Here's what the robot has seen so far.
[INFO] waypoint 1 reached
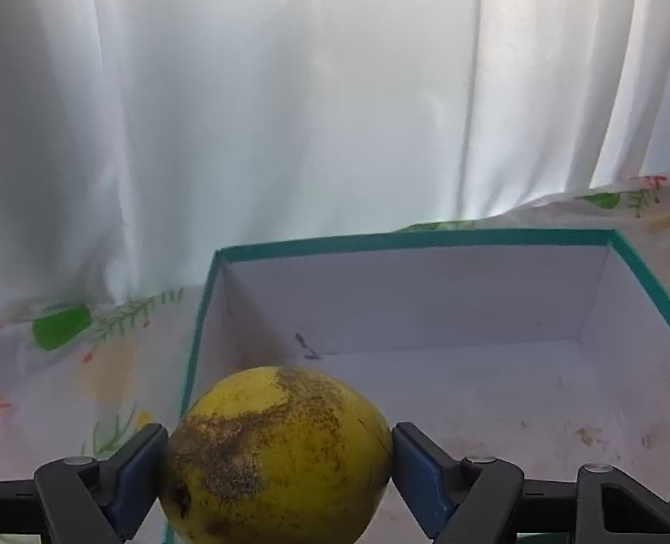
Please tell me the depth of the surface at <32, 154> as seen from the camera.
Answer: 35.6 centimetres, roughly.
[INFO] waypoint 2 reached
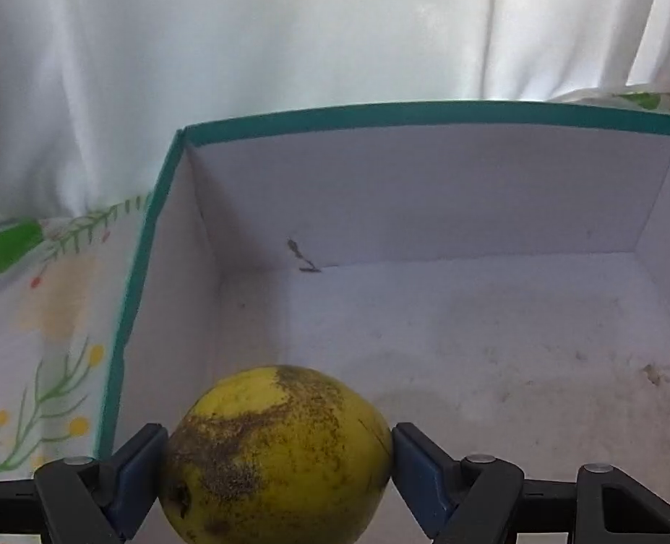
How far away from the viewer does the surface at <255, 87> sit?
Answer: Somewhere near 36.8 centimetres.
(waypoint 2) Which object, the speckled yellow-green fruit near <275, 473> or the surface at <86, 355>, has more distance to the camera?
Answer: Looks like the surface at <86, 355>.
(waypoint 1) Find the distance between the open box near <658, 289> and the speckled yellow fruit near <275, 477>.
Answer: Best guess: 29.8 centimetres.
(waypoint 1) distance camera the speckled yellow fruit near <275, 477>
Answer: 10.9 centimetres or so.
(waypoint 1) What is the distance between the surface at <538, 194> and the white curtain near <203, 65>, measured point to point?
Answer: I get 39.0 centimetres.
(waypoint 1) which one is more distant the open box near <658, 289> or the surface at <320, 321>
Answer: the surface at <320, 321>
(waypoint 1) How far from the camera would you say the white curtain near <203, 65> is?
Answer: That's 36.2 centimetres.
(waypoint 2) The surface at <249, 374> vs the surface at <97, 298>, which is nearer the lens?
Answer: the surface at <249, 374>
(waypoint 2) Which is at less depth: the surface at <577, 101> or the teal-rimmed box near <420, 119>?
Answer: The teal-rimmed box near <420, 119> is nearer.
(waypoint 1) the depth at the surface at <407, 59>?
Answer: Approximately 42.1 centimetres.
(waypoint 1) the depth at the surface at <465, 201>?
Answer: I'd estimate 54.8 centimetres.
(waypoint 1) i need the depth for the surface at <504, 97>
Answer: The camera is 47.3 centimetres from the surface at <504, 97>.
